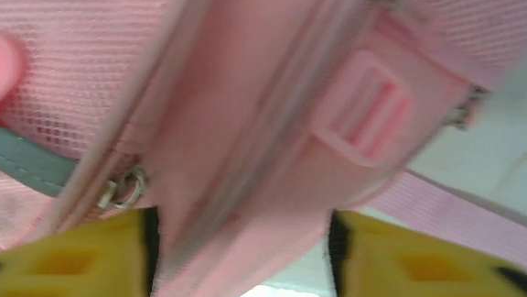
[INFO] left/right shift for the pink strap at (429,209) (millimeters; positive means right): 97
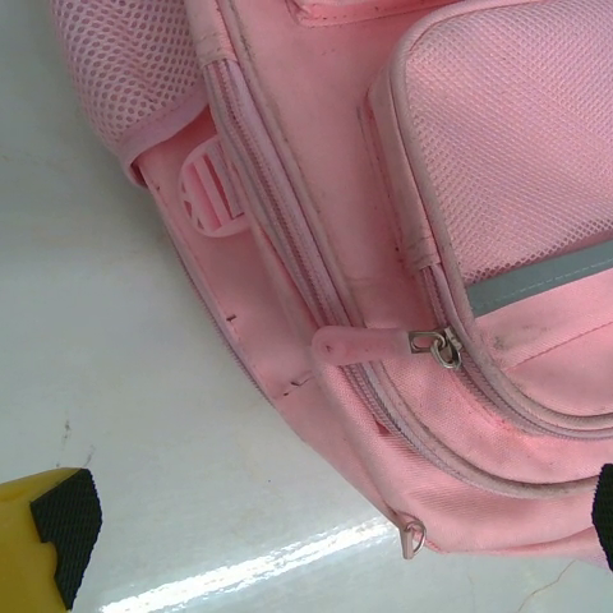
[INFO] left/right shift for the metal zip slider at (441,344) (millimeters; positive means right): 28
